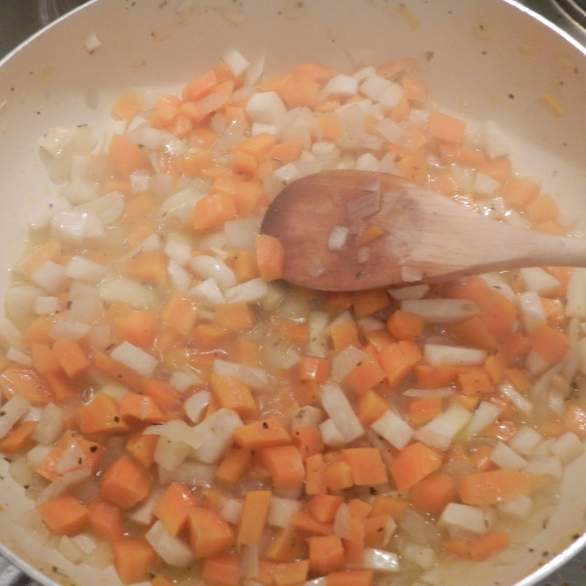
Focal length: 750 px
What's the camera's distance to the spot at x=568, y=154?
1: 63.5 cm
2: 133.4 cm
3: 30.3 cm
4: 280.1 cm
3
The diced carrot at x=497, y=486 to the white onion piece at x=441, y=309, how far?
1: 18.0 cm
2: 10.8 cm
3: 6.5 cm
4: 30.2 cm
3
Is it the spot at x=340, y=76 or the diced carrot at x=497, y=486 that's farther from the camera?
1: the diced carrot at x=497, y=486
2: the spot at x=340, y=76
2
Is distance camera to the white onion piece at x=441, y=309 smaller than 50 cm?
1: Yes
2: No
1
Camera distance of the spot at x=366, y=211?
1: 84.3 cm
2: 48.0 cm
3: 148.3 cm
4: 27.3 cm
4
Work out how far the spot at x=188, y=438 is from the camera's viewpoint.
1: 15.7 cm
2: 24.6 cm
2
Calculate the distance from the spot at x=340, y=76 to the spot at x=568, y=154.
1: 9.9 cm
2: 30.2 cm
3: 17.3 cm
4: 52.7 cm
1
